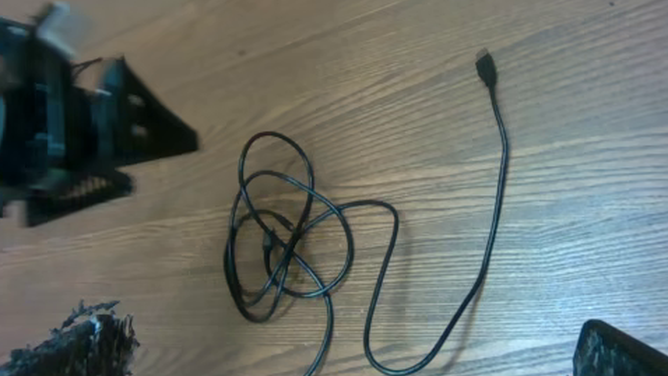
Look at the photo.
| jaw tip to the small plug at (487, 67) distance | 408 millimeters |
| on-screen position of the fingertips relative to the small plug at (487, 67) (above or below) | below |
